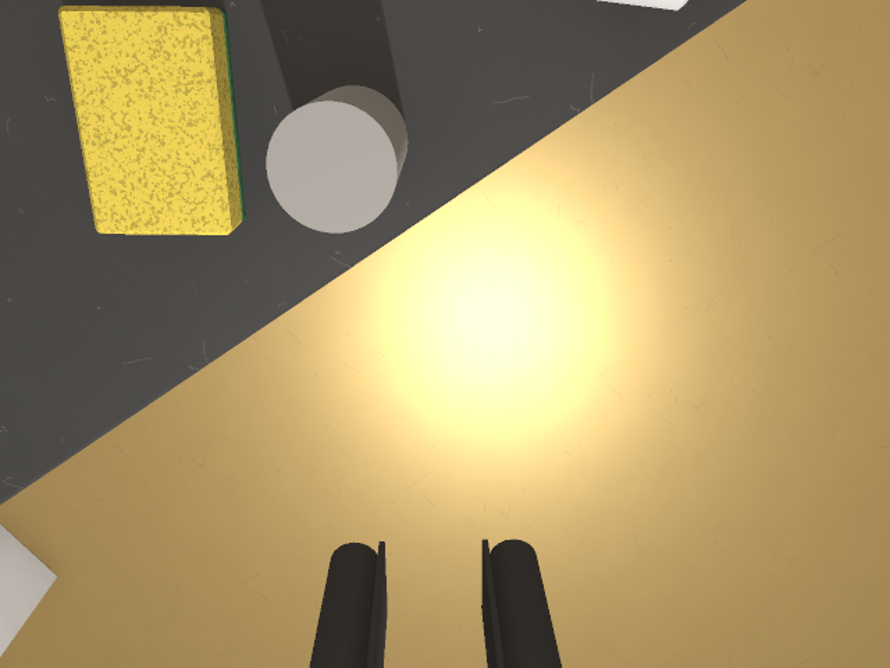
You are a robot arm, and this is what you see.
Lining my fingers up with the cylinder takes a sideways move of 3.2 centimetres left.
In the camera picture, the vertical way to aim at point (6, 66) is up.
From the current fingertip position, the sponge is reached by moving 11.1 centimetres left, 6.9 centimetres up and 20.7 centimetres forward.
